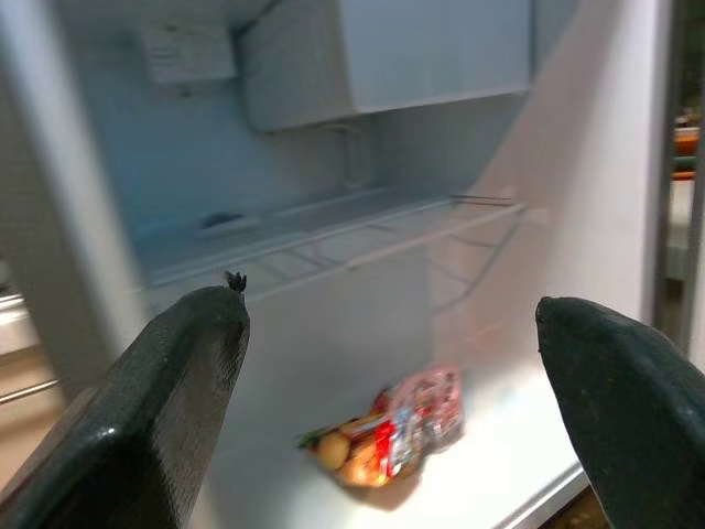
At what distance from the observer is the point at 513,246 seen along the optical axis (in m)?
0.45

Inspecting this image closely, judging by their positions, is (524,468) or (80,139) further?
(524,468)

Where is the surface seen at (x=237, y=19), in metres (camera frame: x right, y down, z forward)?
(-0.109, -0.222, 0.400)

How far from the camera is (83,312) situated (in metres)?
0.15

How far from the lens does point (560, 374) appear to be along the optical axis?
0.09m

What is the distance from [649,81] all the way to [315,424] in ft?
1.26

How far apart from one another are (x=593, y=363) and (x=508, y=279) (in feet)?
1.35

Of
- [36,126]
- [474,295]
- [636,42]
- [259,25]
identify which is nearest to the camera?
[36,126]

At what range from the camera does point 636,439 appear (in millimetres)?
68

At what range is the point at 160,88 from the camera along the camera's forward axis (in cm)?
43.0

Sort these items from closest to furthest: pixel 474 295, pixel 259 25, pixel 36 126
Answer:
pixel 36 126
pixel 259 25
pixel 474 295

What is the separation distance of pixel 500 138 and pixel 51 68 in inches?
14.91

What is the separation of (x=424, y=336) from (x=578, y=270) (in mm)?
177

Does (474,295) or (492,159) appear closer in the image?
(492,159)

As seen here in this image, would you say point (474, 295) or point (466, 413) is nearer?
point (466, 413)

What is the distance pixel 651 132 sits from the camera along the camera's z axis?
0.33 m

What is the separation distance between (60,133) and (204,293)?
0.09 metres

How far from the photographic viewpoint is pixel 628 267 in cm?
36.9

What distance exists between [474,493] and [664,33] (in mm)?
354

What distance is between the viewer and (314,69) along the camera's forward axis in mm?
339

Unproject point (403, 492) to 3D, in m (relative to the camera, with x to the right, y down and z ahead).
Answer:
(0.035, 0.175, 0.340)

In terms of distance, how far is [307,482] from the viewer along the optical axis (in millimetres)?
357

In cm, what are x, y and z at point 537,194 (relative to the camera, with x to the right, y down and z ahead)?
(16.8, -6.5, 41.5)
